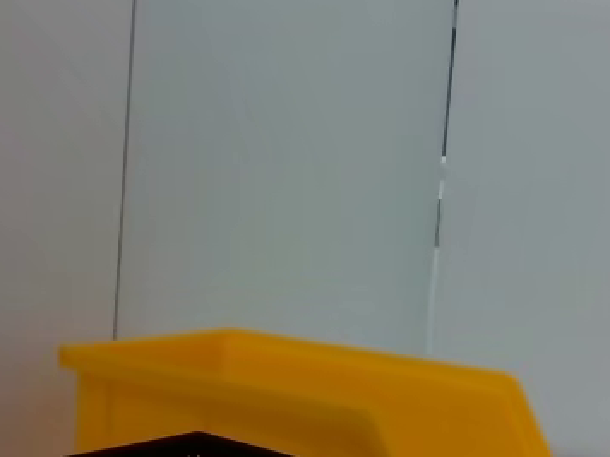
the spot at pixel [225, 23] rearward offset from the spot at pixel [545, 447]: 16.0 centimeters.
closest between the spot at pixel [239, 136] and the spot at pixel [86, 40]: The spot at pixel [86, 40].
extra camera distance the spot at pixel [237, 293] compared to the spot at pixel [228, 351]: 10.0 centimeters.
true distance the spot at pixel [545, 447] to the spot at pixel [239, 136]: 29.4 centimeters.
